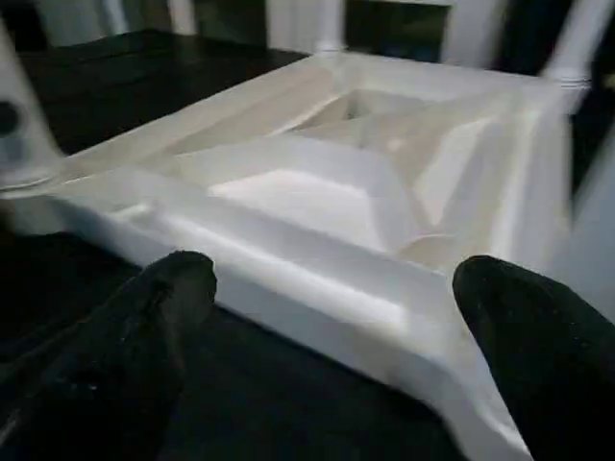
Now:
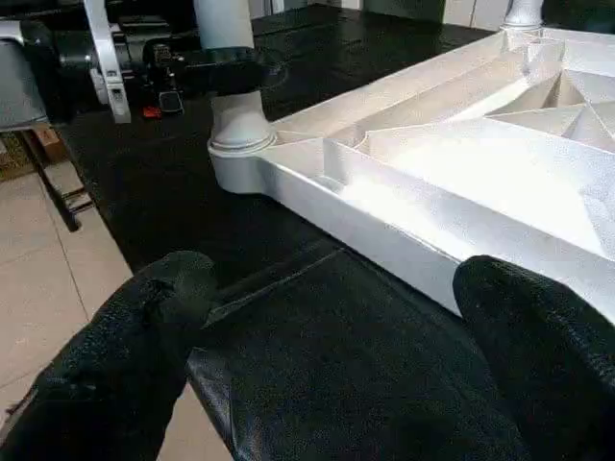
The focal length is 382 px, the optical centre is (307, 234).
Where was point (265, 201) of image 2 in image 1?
[70, 241]
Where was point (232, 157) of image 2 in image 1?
[14, 197]
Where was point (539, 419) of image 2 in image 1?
on the gripper
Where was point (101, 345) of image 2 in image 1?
on the gripper
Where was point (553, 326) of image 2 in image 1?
on the gripper
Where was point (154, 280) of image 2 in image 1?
on the gripper
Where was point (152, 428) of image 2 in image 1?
on the gripper
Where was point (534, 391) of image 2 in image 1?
on the gripper
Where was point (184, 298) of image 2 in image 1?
on the gripper
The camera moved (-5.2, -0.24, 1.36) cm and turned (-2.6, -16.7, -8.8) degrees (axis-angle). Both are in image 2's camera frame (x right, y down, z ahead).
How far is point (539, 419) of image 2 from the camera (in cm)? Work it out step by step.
Same point in image 1: it moves with the camera, so can't triangulate
Depth ≈ 6.8 cm
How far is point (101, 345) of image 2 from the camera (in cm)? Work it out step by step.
Same point in image 1: it moves with the camera, so can't triangulate
Depth ≈ 6.3 cm
